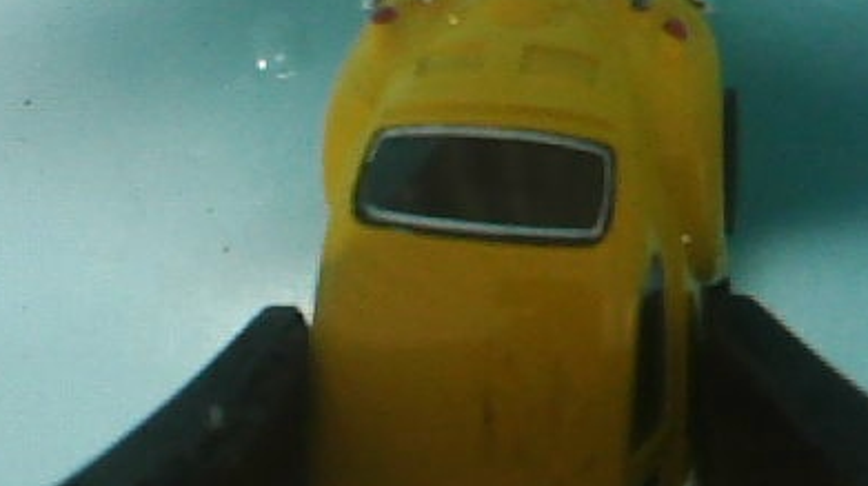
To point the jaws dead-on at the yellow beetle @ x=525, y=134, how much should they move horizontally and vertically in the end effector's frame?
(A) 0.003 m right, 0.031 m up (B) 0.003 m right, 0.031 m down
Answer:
(A)
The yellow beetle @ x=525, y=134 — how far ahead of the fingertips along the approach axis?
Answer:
0.008 m
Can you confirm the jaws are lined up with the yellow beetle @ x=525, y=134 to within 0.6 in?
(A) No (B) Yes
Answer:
(A)
